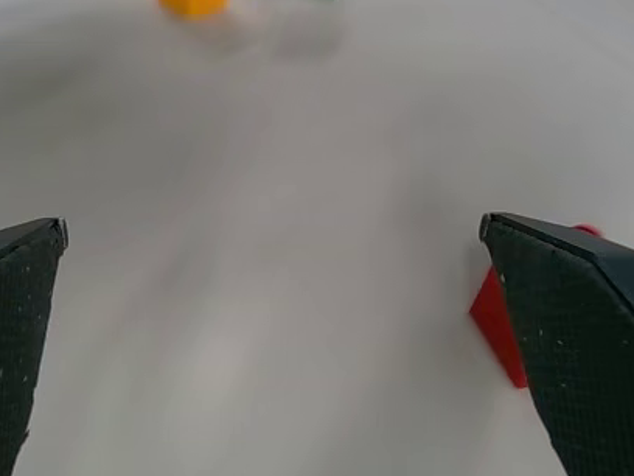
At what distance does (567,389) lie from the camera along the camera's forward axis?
0.084m

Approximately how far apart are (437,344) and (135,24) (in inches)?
9.89

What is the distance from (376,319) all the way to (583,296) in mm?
134

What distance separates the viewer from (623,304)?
0.241 feet

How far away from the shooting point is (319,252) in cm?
23.0

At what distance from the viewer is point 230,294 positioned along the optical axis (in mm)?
210

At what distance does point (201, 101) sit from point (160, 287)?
11.8 cm

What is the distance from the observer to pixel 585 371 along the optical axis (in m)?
0.080

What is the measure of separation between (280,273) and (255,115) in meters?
0.100

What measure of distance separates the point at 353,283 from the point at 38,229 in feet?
0.486

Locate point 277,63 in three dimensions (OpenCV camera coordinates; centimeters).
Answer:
(-2.2, -9.6, 32.8)

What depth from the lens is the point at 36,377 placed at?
8.5 cm

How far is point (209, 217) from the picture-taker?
0.773 feet

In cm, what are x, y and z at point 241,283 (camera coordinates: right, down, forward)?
(-2.6, 1.6, 21.4)

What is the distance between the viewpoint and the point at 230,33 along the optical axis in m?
0.345

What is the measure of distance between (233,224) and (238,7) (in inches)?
7.71

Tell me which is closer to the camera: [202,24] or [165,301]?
[165,301]

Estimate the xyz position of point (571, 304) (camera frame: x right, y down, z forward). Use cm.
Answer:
(3.2, 0.8, 8.3)

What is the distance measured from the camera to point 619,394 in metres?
0.074
